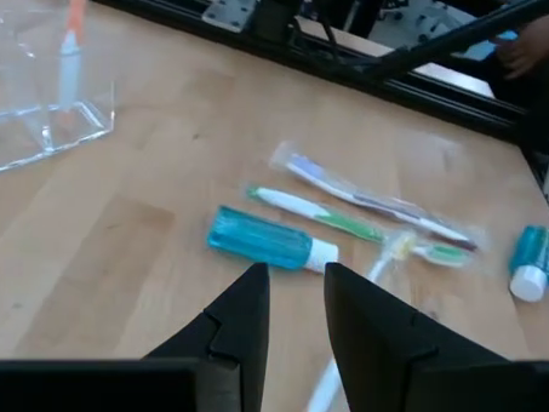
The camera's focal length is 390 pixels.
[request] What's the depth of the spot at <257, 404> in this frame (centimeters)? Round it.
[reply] Roughly 8 cm from the viewpoint.
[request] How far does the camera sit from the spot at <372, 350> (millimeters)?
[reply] Depth: 73 mm.
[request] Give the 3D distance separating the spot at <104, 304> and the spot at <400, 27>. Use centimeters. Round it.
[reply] 362 cm or so.
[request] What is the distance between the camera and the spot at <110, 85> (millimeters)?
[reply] Maybe 368 mm.
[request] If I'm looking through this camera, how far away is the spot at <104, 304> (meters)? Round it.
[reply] About 0.23 m from the camera.
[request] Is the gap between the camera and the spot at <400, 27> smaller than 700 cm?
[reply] Yes
